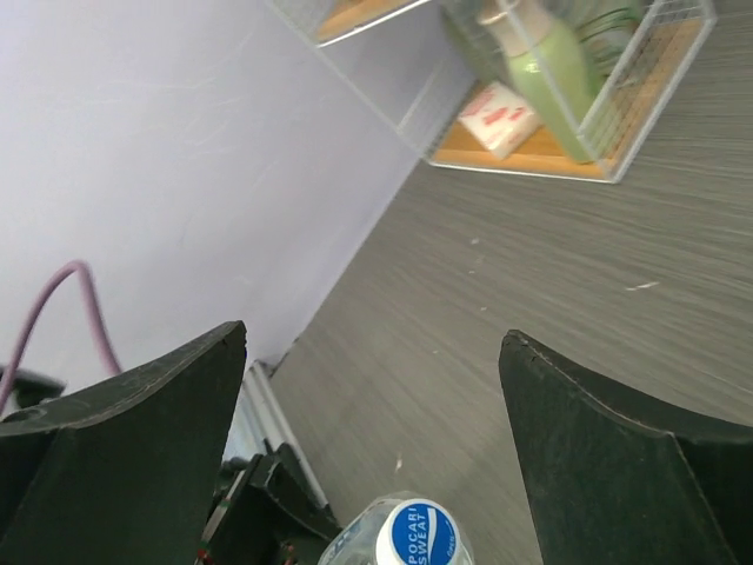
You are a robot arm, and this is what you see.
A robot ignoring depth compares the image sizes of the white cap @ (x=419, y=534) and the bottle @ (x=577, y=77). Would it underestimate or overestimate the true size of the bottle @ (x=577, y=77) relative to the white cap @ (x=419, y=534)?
underestimate

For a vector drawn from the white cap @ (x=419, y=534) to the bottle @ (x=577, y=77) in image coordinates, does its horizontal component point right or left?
right

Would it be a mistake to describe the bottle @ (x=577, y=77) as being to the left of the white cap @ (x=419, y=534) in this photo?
yes

